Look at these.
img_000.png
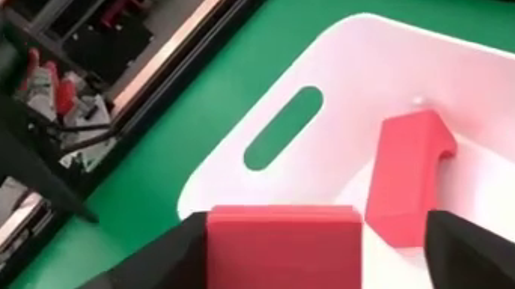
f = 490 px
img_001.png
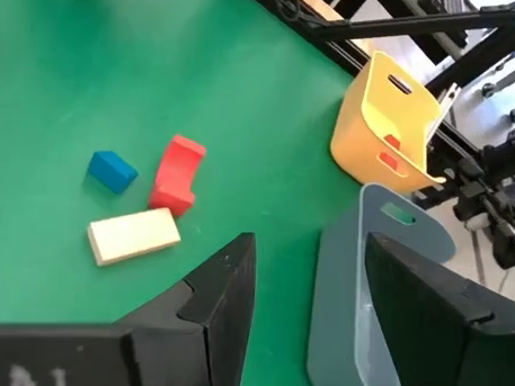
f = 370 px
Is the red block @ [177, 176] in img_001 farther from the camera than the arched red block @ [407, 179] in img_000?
Yep.
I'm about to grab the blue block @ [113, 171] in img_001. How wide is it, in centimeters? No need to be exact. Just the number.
3
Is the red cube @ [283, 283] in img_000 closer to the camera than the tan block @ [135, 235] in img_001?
Yep.
